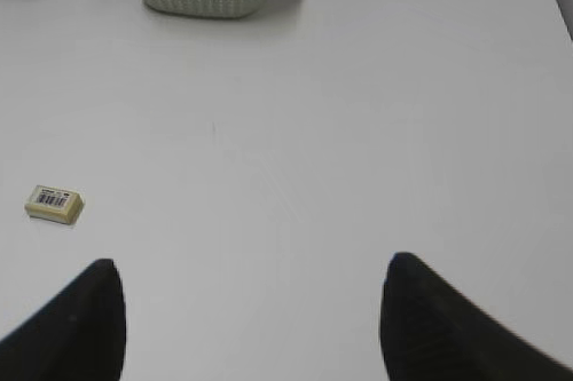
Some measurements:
The yellow eraser at (x=49, y=204): how wide?
1) 2 centimeters 2) 4 centimeters
Answer: 1)
Sanity check: how long is the yellow eraser at (x=49, y=204) really?
1) 4 centimeters 2) 2 centimeters 3) 1 centimeter 4) 7 centimeters
Answer: 1)
